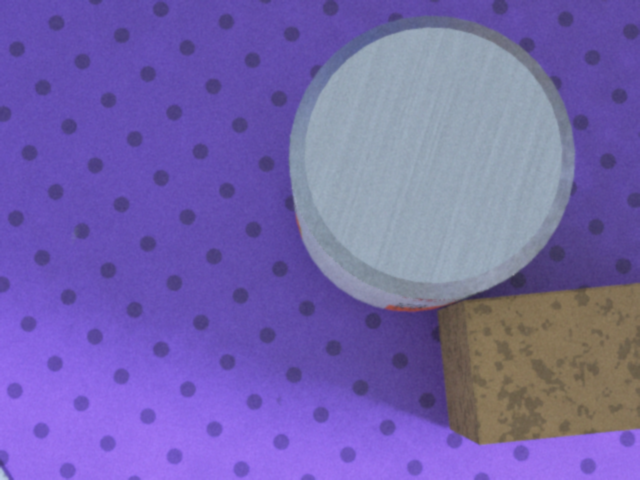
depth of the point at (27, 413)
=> The camera is 50.0 cm from the point at (27, 413).
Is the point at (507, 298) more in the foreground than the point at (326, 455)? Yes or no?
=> Yes
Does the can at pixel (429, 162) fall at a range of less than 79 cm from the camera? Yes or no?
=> Yes
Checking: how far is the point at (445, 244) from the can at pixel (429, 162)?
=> Around 2.1 cm, point to point.
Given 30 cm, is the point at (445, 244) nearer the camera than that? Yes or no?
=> No
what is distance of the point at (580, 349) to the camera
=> Looks like 41.0 cm.
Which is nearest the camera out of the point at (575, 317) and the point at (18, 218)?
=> Going with the point at (575, 317).
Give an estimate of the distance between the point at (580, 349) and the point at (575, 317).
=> ~0.9 cm
